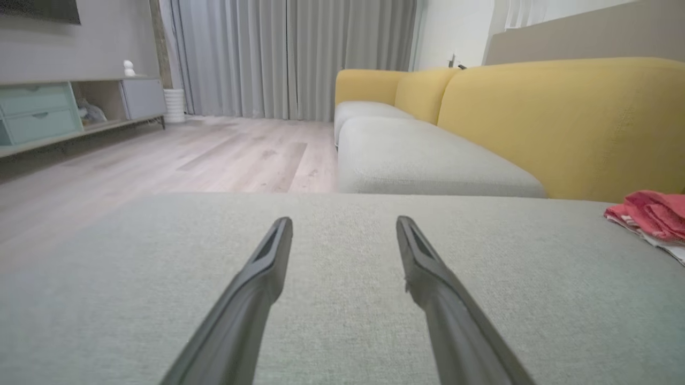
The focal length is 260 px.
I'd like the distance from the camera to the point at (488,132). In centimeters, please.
106.6
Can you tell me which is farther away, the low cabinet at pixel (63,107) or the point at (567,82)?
low cabinet at pixel (63,107)
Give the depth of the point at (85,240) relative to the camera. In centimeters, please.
30.4
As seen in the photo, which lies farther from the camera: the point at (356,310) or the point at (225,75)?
point at (225,75)
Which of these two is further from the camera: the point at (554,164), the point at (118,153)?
point at (118,153)
